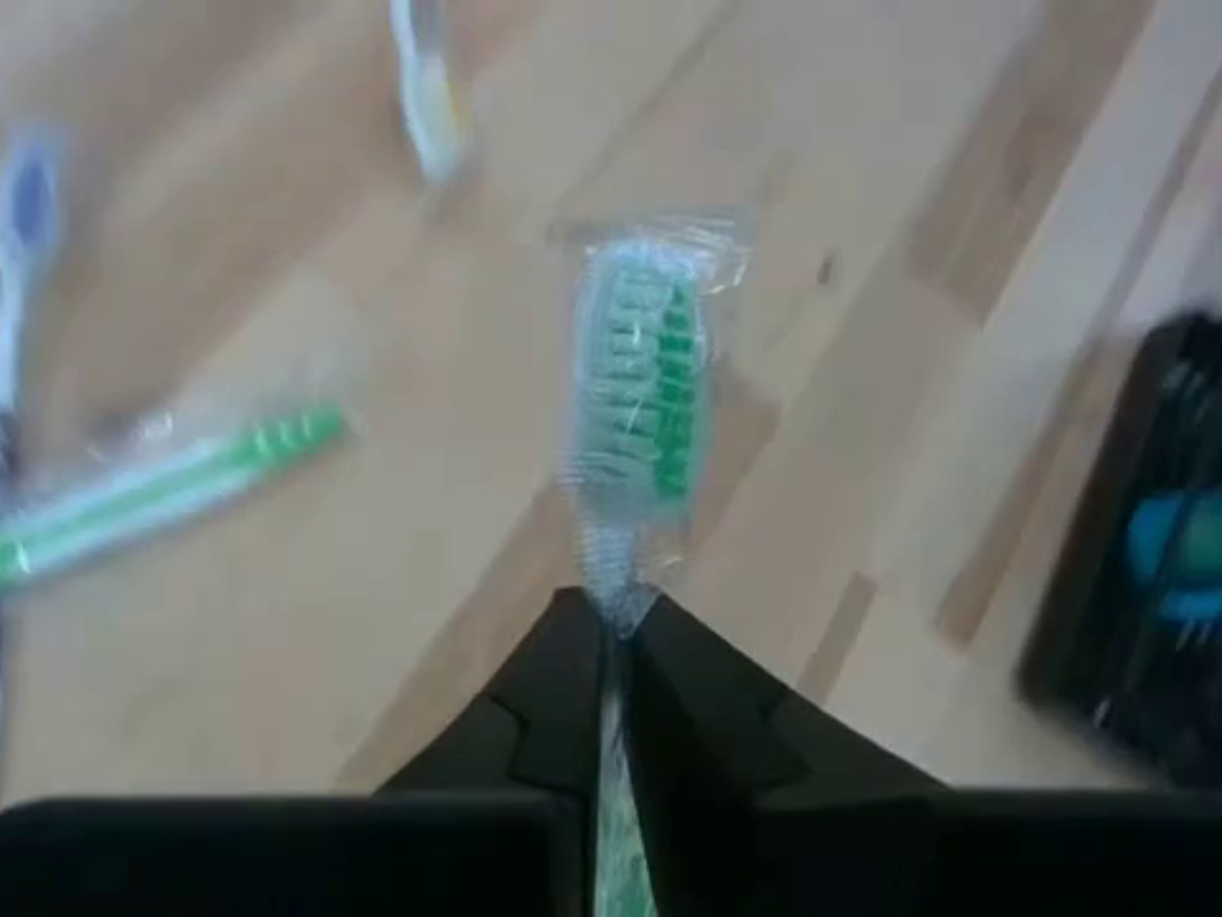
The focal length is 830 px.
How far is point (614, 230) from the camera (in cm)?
24.4
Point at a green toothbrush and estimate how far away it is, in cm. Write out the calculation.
Pixel: (138, 500)
Endpoints: (16, 512), (42, 576)
Size in pixels = √((42 - 16)² + (576 - 512)²) = 69 px
Real size ≈ 1.6 cm
Distance = focal length × real size / size in pixels = 830 × 1.6 / 69 = 19.2 cm
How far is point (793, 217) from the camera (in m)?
0.262
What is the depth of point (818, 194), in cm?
26.6
